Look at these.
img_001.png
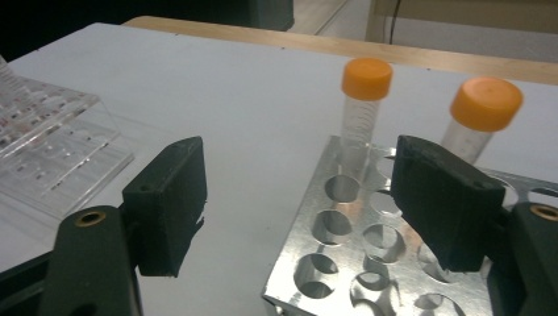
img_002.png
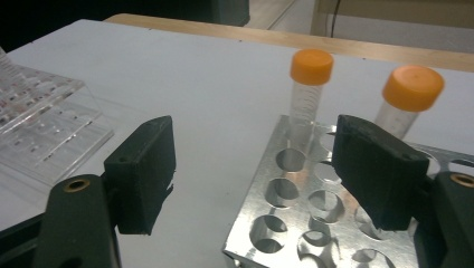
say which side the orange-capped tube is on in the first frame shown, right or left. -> right
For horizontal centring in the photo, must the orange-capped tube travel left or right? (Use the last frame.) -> left
